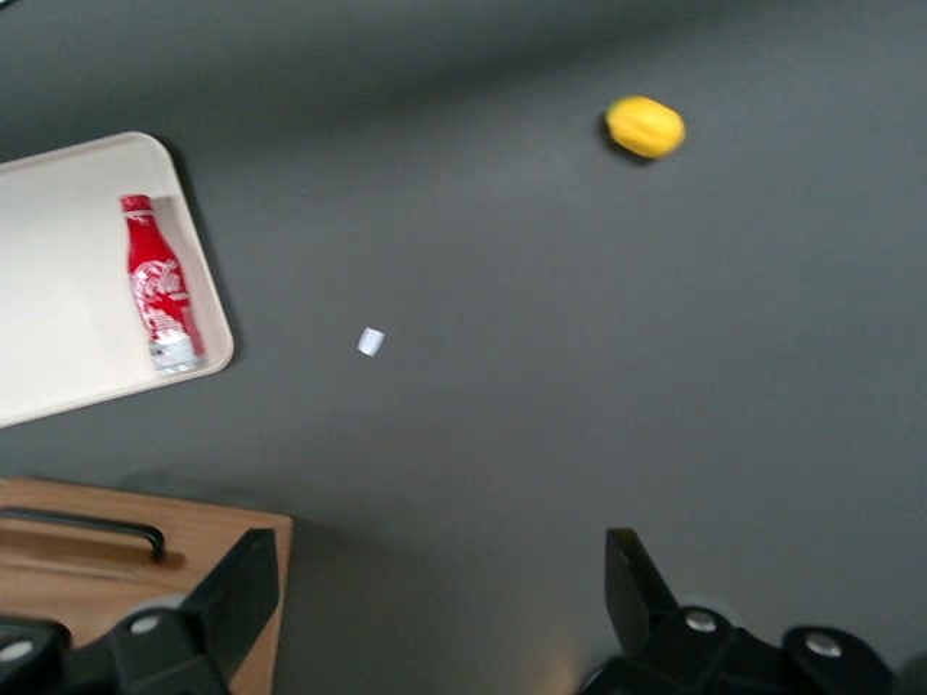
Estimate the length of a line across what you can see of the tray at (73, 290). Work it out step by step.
Physical size ≈ 26.8 cm
Opposite edges: (59, 151), (120, 395)
Size in the image = √((120 - 59)² + (395 - 151)²) = 252 px
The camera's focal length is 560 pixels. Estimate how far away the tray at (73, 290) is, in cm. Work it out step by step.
Distance = focal length × physical size / size in the image = 560 × 26.8 / 252 = 59.6 cm
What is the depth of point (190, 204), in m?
0.601
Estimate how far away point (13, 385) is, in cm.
62.0
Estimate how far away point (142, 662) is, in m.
0.088
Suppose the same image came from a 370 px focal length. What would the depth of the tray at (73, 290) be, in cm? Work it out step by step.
Distance = focal length × physical size / size in the image = 370 × 26.8 / 252 = 39.3 cm
